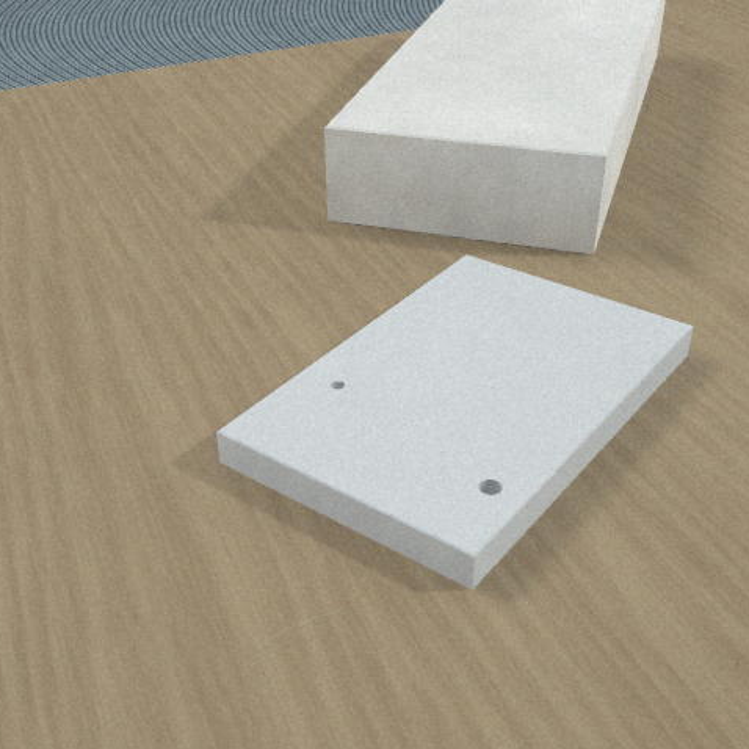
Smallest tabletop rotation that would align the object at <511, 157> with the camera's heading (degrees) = 18
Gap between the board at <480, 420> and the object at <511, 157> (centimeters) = 3.4
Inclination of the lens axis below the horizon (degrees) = 34
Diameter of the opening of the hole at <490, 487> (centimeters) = 0.6
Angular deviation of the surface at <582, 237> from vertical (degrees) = 0
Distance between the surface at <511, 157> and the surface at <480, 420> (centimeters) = 13.8
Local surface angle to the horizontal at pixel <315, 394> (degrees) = 0
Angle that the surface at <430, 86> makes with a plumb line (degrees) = 90
